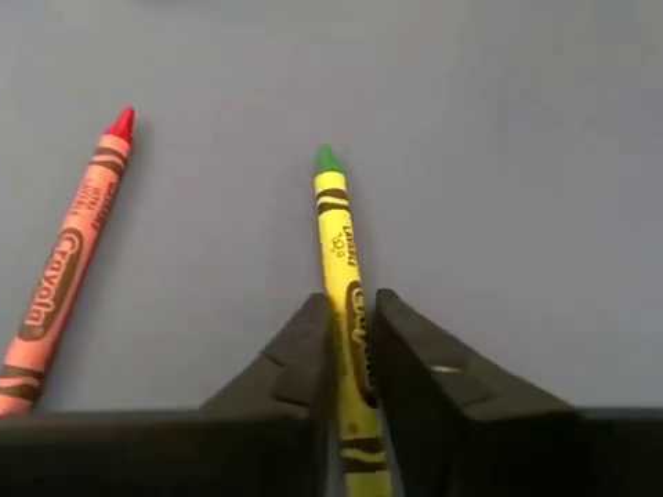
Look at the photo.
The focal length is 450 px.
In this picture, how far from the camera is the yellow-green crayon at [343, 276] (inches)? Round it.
4
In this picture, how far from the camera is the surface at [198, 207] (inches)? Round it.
4
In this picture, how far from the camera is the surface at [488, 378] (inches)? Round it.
3
